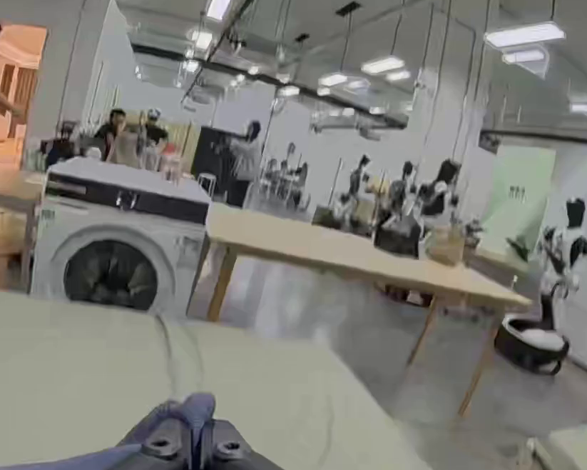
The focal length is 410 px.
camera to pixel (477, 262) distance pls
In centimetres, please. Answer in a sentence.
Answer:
Relative to the camera, pixel (477, 262) sits at a depth of 426.0 centimetres.
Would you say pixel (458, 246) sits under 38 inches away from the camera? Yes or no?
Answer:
No.
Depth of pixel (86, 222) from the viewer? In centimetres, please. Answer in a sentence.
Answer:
The distance from the camera to pixel (86, 222) is 122.1 centimetres.
